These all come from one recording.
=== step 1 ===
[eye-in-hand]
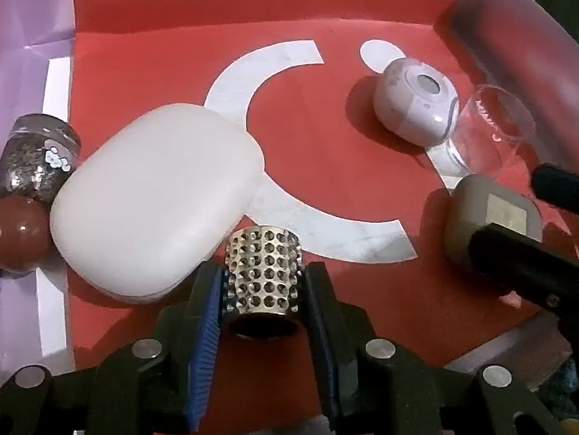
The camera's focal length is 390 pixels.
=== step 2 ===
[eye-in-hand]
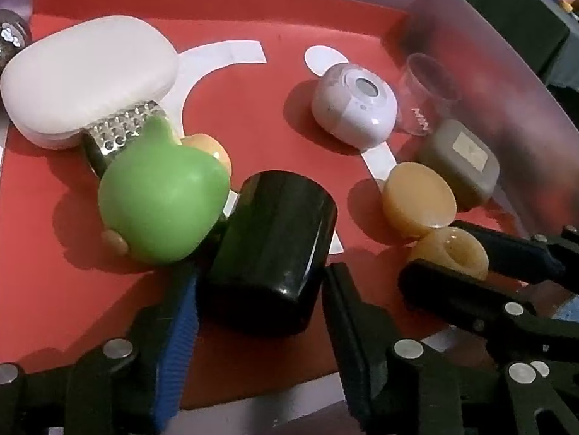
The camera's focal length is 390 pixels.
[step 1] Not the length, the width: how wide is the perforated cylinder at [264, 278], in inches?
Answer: ~0.8 inches.
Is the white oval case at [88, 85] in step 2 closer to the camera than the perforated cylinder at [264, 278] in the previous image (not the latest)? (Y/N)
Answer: N.
